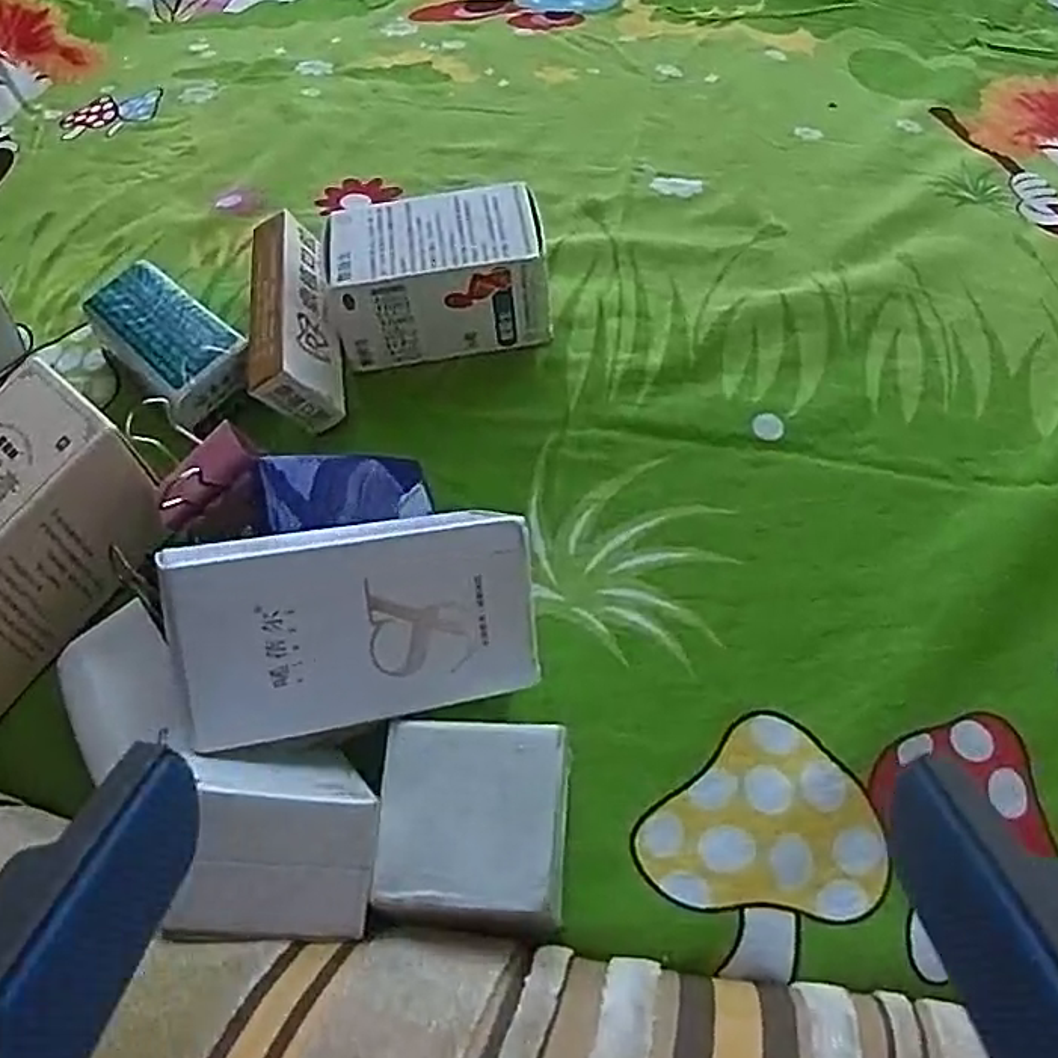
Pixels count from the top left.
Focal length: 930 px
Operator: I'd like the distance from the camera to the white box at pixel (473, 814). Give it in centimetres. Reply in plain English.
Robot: From the lens, the white box at pixel (473, 814) is about 19.2 cm away.
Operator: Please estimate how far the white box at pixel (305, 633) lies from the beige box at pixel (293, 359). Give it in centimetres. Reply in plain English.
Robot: The white box at pixel (305, 633) and the beige box at pixel (293, 359) sit about 11.0 cm from each other.
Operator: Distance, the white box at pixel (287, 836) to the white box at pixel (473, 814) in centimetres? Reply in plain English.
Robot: The 3D distance between the white box at pixel (287, 836) and the white box at pixel (473, 814) comes to 4.0 cm.
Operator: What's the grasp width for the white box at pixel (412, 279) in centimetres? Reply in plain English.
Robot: For the white box at pixel (412, 279), the width is 6.6 cm.
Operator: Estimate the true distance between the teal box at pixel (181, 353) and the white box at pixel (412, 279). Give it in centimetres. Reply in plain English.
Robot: The distance of the teal box at pixel (181, 353) from the white box at pixel (412, 279) is about 7.9 cm.
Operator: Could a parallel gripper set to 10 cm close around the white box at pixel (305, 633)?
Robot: yes
